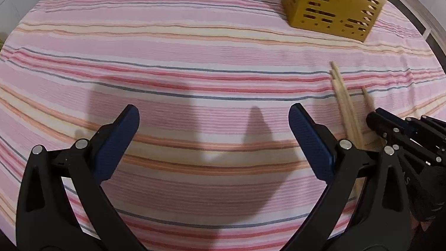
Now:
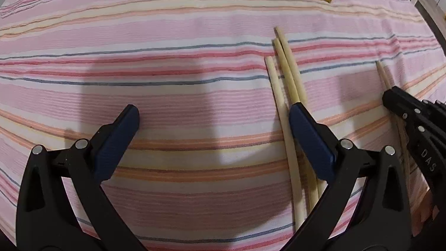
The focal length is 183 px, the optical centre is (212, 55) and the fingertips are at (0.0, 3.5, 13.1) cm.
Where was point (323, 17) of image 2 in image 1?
[362, 55]
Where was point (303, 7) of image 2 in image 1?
[348, 47]
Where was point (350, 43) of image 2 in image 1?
[379, 75]
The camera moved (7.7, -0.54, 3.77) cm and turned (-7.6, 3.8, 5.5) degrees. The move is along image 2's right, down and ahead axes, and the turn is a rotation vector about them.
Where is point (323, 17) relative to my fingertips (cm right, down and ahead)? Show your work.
In image 1: (362, 55)
Lens distortion: too large to triangulate
Depth ~ 17.1 cm
Right of the camera ~ 12.1 cm
Down from the camera ~ -4.1 cm
Offset = (right, down, depth) - fingertips = (12.1, -4.1, 17.1) - (0.0, 3.5, 13.1) = (12.1, -7.6, 4.0) cm
Is that point where the fingertips would close? no
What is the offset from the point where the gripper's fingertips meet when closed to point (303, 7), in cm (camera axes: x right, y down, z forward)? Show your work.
In image 1: (348, 47)
Lens distortion: too large to triangulate
Depth ~ 18.0 cm
Right of the camera ~ 10.0 cm
Down from the camera ~ -5.2 cm
Offset = (right, down, depth) - fingertips = (10.0, -5.2, 18.0) - (0.0, 3.5, 13.1) = (10.0, -8.7, 4.9) cm
Is that point where the fingertips would close? no
